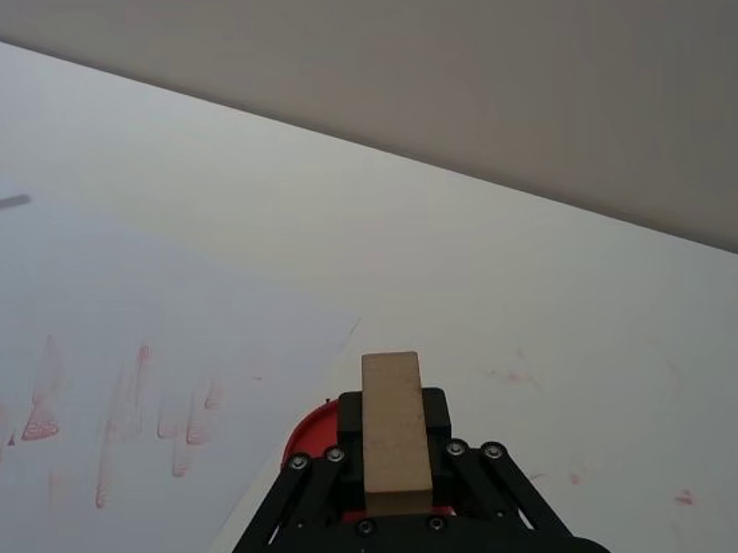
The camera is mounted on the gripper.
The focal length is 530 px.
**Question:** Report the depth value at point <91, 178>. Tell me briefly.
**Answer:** I'd say 33.8 centimeters.

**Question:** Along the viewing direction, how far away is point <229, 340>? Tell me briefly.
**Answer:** The camera is 24.5 centimeters from point <229, 340>.

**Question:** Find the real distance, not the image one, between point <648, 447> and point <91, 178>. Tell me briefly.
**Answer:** It's about 34.7 centimeters.

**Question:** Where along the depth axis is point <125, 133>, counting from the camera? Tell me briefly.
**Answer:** Roughly 39.0 centimeters.

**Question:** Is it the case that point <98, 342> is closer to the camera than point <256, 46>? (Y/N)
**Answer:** Y

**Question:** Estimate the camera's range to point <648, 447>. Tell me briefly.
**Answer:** Point <648, 447> sits about 22.5 centimeters away.

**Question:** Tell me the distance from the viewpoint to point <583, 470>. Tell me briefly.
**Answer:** It's roughly 21.1 centimeters from the lens.

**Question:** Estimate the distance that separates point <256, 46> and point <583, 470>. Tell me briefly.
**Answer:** That's roughly 37.5 centimeters.

